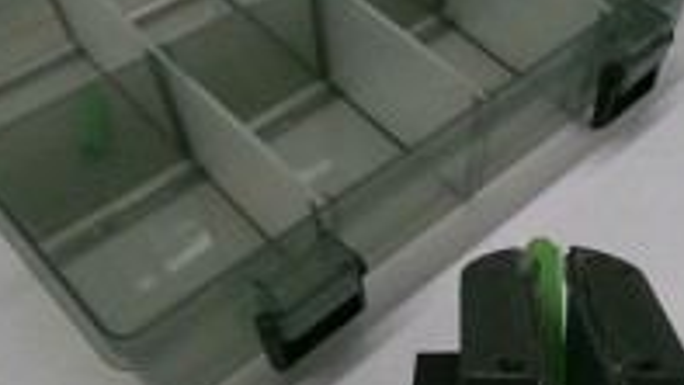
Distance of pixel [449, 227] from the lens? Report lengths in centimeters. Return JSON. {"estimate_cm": 20.7}
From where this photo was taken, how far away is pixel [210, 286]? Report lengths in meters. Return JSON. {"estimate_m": 0.150}
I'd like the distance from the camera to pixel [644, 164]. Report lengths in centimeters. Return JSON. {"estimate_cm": 21.7}
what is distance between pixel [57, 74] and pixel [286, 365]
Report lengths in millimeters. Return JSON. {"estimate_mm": 127}
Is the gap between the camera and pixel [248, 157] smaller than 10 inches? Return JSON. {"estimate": true}
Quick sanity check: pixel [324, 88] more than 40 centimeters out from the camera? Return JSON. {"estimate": false}
